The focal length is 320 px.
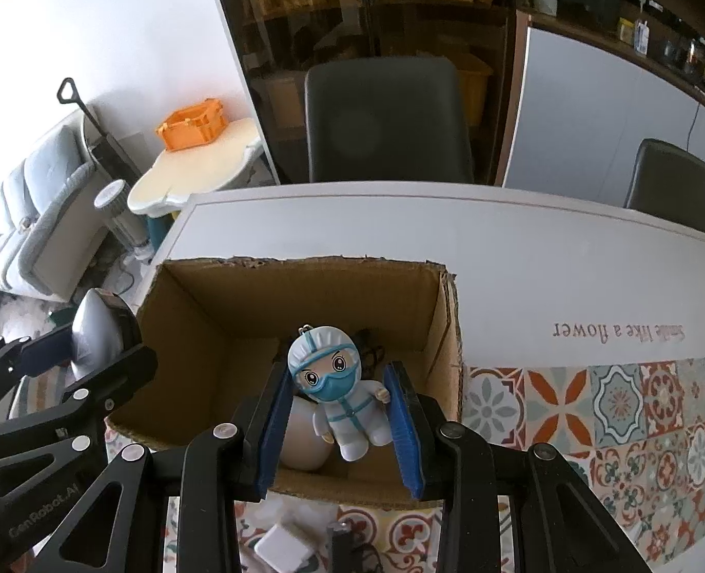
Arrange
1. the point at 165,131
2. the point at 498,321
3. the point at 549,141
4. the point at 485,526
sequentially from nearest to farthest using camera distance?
the point at 485,526 < the point at 498,321 < the point at 549,141 < the point at 165,131

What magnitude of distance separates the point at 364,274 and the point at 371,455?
6.92 inches

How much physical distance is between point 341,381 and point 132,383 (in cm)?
9.1

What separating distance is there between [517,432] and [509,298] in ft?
0.518

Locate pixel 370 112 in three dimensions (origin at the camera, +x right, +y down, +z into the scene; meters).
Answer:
(0.046, -0.404, 0.656)

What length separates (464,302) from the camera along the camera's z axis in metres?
0.353

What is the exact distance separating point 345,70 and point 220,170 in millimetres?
634

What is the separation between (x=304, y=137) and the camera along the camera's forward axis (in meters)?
1.065

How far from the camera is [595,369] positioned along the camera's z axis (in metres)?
0.281

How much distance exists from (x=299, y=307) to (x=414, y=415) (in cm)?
19.3

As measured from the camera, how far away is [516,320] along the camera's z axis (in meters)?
0.332

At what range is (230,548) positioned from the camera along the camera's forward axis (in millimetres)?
40

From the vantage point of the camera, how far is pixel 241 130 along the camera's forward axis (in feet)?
3.904

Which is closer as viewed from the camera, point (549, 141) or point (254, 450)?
point (254, 450)

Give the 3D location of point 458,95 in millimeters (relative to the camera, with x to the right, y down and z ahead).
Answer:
(254, -445, 614)

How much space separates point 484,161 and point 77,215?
203.0 cm

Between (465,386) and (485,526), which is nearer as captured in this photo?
(485,526)

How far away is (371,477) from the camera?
25.6 centimetres

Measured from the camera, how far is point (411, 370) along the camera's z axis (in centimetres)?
30.5

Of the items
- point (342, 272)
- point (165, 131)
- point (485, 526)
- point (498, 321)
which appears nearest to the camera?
point (485, 526)

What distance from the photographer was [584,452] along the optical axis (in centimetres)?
23.3

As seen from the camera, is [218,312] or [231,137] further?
[231,137]

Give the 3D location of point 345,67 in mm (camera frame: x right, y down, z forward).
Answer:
(-11, -503, 600)
